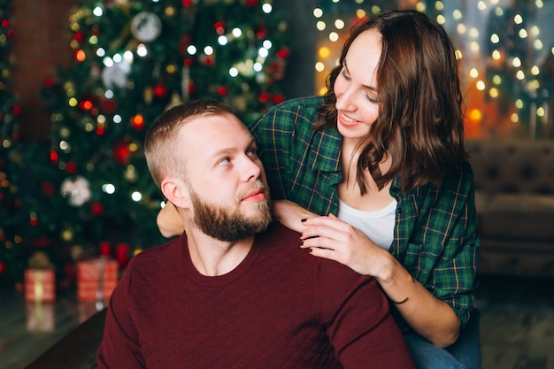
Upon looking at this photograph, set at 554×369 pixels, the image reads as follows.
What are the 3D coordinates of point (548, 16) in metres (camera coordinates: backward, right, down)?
(-5.05, 1.93, -1.19)

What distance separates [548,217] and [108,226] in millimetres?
2790

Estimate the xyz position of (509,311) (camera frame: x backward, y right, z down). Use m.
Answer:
(-4.09, 1.33, 0.73)

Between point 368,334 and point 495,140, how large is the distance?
4.21 metres

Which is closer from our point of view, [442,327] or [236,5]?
[442,327]

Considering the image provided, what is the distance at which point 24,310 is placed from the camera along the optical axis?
13.5ft

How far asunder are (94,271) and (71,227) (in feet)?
1.16

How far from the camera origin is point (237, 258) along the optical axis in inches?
61.7

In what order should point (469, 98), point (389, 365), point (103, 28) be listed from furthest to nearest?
point (469, 98) → point (103, 28) → point (389, 365)

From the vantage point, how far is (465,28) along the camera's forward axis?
5199 millimetres

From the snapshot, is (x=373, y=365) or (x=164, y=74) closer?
(x=373, y=365)

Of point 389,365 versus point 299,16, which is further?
point 299,16

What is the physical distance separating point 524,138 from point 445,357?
4023mm

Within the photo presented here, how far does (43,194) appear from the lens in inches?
190

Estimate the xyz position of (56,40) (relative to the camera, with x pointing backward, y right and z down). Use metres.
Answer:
(-5.25, -1.63, -1.06)

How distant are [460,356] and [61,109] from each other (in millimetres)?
3404

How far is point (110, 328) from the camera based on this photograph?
1.57 meters

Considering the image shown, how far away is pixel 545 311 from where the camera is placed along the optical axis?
13.4 ft

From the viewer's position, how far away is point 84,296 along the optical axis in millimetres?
4301

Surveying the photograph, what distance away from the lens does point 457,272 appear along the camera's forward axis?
176 cm

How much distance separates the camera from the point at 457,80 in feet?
5.73

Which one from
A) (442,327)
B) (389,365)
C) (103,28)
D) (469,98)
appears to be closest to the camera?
(389,365)

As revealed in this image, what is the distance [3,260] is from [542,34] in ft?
13.0
